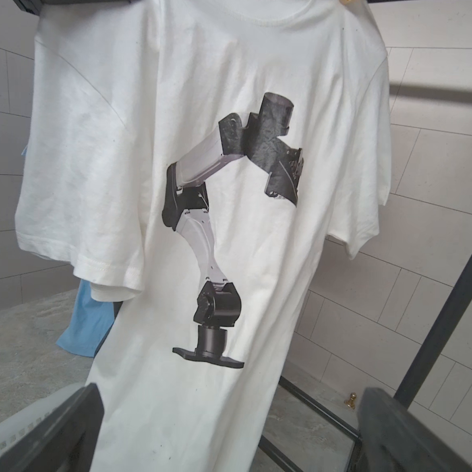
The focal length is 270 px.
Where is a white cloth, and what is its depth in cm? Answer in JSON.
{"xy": [147, 68], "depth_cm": 26.2}
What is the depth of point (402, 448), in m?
0.070
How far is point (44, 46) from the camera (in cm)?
24.0
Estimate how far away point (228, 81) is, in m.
0.304
